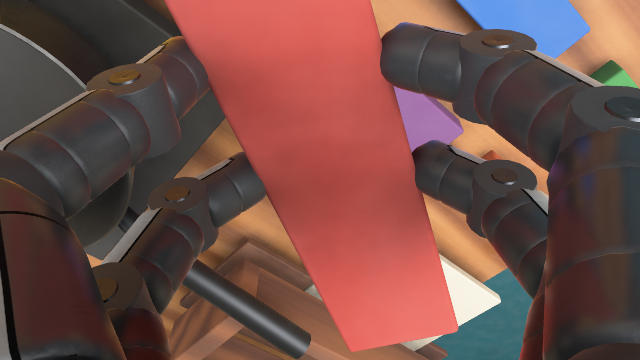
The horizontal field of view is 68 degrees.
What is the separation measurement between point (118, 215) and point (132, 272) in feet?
0.72

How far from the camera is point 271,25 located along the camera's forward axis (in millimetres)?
110

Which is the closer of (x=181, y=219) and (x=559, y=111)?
(x=559, y=111)

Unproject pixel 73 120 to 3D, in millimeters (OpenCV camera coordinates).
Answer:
(-46, -11, 88)

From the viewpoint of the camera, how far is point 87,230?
0.33m

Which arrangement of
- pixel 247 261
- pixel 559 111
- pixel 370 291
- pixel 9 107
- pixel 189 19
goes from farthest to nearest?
pixel 247 261
pixel 9 107
pixel 370 291
pixel 189 19
pixel 559 111

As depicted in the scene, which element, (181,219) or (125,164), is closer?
(125,164)

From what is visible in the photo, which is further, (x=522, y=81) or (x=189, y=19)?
(x=189, y=19)

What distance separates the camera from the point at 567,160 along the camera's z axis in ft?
0.24

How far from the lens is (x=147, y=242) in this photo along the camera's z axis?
4.45 inches

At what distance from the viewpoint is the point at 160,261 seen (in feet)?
0.36

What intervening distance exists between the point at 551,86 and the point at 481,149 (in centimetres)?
30.2

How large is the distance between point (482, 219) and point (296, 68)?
0.201 ft

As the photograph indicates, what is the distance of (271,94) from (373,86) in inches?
1.03

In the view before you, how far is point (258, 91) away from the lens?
12.1 cm

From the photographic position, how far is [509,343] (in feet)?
6.37

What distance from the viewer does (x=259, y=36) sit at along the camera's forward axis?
0.11 metres

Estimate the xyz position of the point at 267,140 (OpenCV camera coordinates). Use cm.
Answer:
(-1.4, -1.1, 13.0)

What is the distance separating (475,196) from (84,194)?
93 millimetres

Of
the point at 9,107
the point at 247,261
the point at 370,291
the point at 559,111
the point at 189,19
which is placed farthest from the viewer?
the point at 247,261

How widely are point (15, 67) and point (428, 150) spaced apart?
0.28 meters

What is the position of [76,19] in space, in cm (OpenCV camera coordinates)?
(-14.6, -9.6, 28.3)

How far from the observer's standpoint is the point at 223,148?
37.3 centimetres
